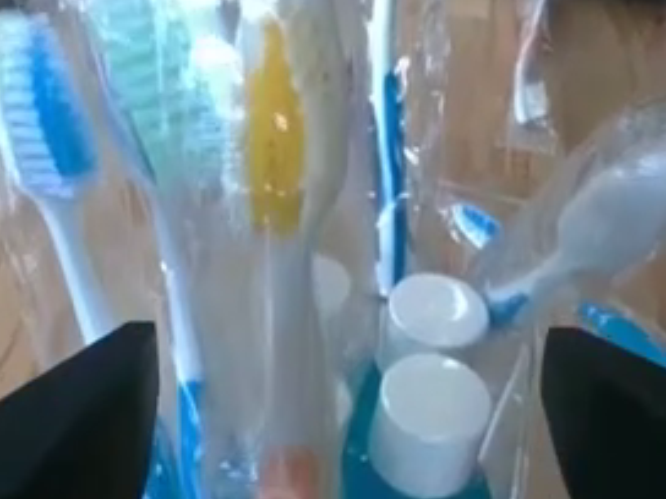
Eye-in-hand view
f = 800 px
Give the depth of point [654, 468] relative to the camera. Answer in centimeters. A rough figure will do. Estimated at 8 centimeters.
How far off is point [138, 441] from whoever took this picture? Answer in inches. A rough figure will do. The camera is 4 inches from point [138, 441].
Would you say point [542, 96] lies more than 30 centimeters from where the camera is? yes
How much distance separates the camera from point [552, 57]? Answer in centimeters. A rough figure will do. It's roughly 48 centimeters from the lens.
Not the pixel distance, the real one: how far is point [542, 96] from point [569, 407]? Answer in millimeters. Looks like 372 millimeters.
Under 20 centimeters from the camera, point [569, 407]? yes
